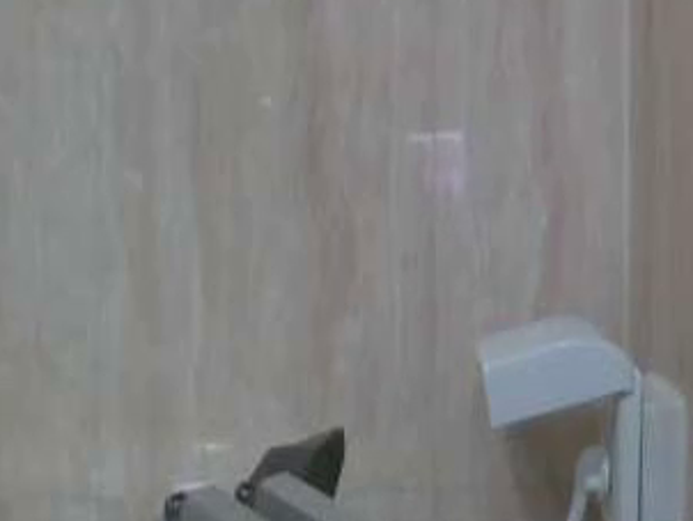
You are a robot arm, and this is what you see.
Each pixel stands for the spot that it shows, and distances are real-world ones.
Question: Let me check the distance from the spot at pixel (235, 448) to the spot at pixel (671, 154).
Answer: 41.4 cm

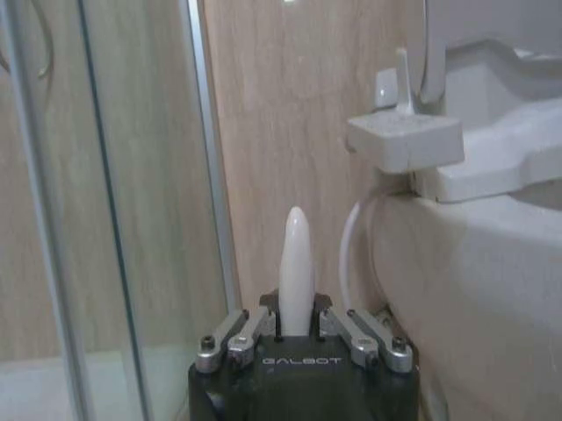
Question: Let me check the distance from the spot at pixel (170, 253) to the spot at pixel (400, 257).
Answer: 42.9 cm

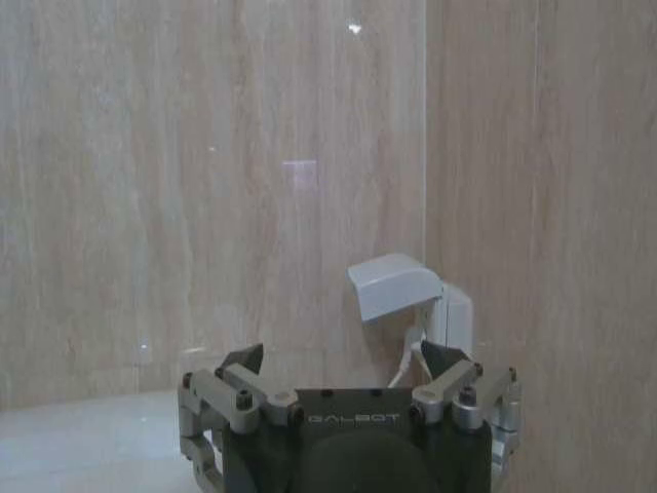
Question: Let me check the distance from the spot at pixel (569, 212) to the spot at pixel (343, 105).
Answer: 31.3 cm

